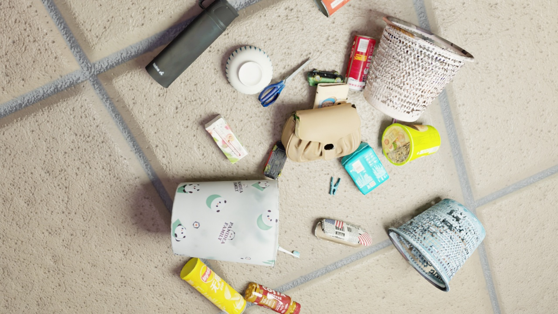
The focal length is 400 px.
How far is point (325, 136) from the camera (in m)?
0.96
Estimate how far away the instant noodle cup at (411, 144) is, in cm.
106.6
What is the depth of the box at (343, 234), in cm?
115.6
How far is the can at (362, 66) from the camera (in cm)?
100.1
